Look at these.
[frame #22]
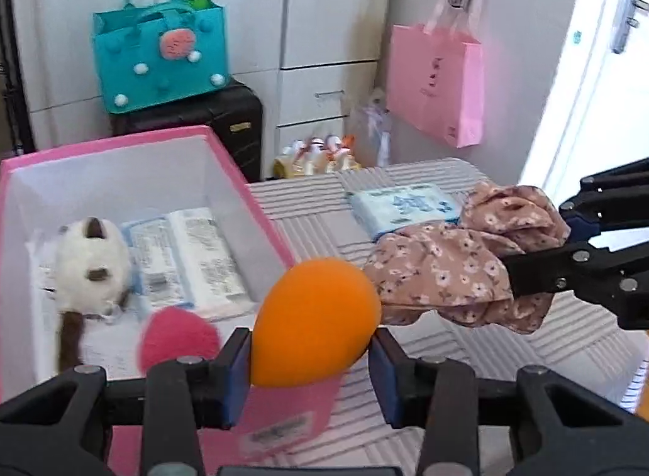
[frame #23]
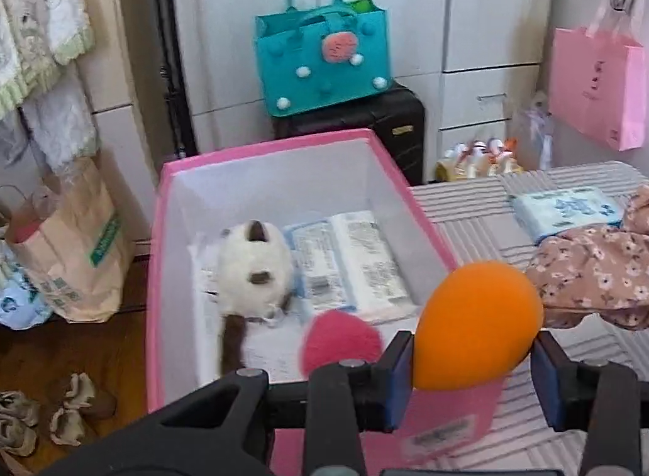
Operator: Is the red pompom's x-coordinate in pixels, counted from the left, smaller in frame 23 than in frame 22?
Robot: No.
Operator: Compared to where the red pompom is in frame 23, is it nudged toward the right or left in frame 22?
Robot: Left.
